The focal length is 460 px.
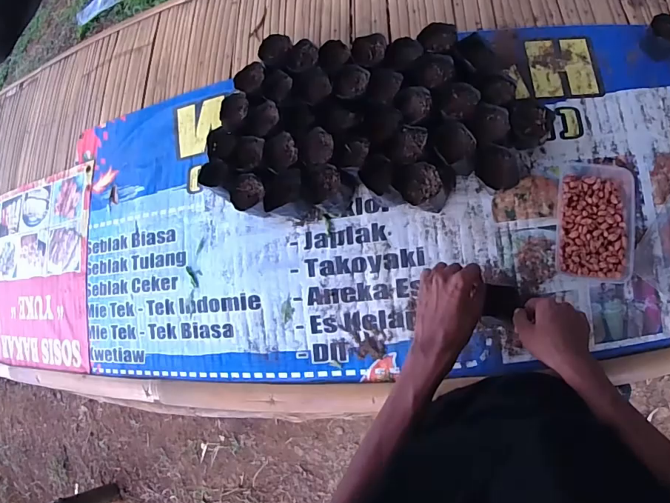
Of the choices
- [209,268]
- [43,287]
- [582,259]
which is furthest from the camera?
[43,287]

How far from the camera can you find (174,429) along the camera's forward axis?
5.713 feet

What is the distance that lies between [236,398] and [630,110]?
0.828 m

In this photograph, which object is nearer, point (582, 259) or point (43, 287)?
point (582, 259)

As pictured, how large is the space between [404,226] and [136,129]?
638mm

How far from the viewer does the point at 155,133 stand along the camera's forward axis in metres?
0.891

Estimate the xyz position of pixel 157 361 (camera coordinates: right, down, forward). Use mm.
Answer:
(-356, 211, 823)

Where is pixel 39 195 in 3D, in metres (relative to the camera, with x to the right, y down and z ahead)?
(-0.814, -0.129, 1.033)

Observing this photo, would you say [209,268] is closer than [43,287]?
Yes

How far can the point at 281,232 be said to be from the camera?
0.759m

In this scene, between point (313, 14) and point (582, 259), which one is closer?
point (582, 259)

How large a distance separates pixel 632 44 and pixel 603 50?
6.5 centimetres

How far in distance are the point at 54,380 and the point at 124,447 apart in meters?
1.132

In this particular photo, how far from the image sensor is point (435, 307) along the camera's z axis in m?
0.515

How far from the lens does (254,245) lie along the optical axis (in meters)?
0.771

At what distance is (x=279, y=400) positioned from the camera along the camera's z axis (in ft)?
2.407

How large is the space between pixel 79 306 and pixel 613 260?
105.4 centimetres

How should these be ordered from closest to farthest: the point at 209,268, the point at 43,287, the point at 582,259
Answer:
the point at 582,259
the point at 209,268
the point at 43,287

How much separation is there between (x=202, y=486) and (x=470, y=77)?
1775 millimetres

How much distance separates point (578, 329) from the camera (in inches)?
18.76

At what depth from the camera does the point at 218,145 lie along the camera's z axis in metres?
0.751

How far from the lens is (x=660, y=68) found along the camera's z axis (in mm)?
592

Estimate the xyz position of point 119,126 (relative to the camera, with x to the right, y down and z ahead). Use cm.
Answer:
(-51.4, -27.1, 94.1)
